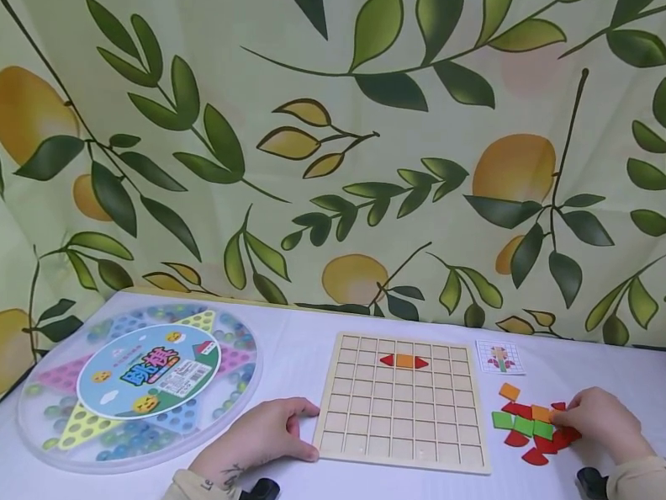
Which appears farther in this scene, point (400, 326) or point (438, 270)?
point (400, 326)

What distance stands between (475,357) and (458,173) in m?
0.33

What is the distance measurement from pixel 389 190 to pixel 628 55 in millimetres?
306

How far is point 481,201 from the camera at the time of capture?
0.51m

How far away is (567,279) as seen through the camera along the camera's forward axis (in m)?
0.56

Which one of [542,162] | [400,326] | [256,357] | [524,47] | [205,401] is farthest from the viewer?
[400,326]

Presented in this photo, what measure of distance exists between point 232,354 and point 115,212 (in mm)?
298

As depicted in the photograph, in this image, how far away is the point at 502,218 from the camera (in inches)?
19.89

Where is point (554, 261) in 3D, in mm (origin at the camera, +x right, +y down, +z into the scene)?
(334, 18, 548)

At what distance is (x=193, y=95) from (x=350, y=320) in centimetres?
42.4

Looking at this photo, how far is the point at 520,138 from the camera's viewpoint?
0.45m

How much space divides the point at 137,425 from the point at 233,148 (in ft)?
1.30

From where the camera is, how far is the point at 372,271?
0.63m

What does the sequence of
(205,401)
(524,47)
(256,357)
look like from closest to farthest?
(524,47) < (205,401) < (256,357)

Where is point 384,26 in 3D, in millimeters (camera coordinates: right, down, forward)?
(54, -254, 413)

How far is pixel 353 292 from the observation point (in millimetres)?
662

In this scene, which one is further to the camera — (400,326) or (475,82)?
(400,326)

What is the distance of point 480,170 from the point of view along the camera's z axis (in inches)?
19.23

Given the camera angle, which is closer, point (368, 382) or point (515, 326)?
point (368, 382)

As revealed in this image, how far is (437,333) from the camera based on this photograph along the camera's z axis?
0.65 metres

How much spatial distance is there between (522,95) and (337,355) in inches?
18.23

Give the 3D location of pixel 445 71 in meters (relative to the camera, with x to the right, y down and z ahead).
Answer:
(0.123, -0.216, 0.425)

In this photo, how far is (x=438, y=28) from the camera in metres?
0.40
